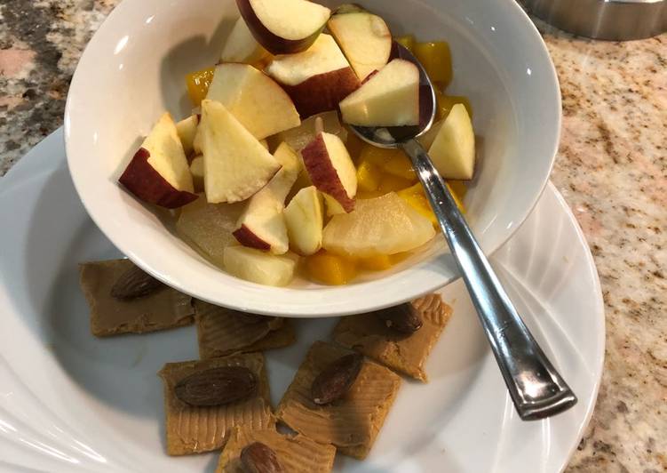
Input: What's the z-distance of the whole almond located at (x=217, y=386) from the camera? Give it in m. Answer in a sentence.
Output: The range from the camera to the whole almond located at (x=217, y=386) is 0.326 metres.
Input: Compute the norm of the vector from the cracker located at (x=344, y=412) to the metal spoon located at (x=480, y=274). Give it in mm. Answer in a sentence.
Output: The vector from the cracker located at (x=344, y=412) to the metal spoon located at (x=480, y=274) has a length of 67 millimetres.
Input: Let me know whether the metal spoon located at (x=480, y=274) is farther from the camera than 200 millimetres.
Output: Yep
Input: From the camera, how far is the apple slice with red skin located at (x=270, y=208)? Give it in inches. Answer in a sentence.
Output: Seen from the camera, the apple slice with red skin located at (x=270, y=208) lies at a depth of 12.9 inches.
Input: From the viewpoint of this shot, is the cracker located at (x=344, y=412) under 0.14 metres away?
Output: Nope
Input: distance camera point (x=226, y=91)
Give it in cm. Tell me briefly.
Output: The distance between the lens and point (x=226, y=91) is 34.1 centimetres.
